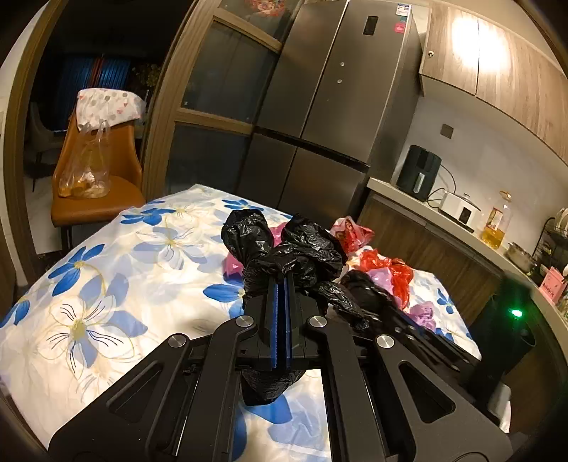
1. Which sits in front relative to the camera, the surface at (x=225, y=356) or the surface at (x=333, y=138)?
surface at (x=225, y=356)
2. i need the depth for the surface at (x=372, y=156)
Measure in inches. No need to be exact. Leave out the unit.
34
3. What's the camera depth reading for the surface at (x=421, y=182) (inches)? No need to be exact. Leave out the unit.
40
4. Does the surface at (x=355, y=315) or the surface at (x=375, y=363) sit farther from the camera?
surface at (x=355, y=315)
